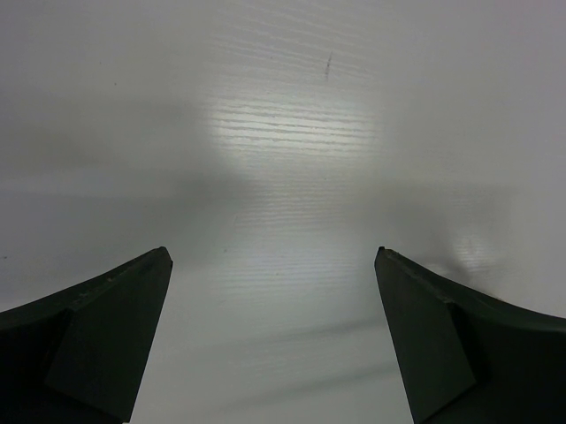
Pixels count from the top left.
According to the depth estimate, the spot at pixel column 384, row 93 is 23.4 centimetres from the camera.
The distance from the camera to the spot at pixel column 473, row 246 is 31.6 centimetres.
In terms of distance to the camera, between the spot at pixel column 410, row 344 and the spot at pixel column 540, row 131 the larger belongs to the spot at pixel column 540, row 131.
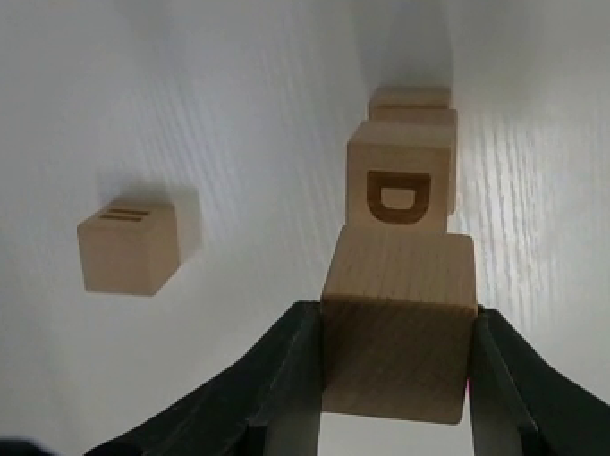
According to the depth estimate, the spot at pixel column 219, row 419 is 8.8 centimetres from the camera.
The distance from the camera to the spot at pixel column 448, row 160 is 19.5 centimetres.
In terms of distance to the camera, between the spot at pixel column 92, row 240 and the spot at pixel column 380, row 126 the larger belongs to the spot at pixel column 92, row 240.
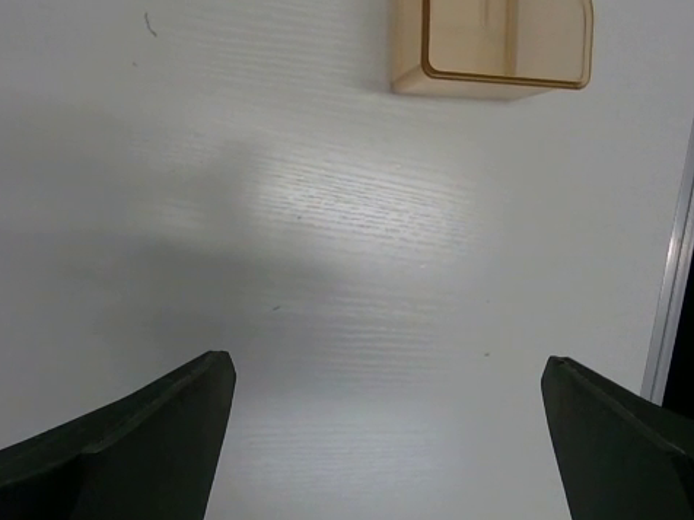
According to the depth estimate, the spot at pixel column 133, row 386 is 29.2 centimetres from the camera.
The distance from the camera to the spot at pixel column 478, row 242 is 31.9 centimetres.
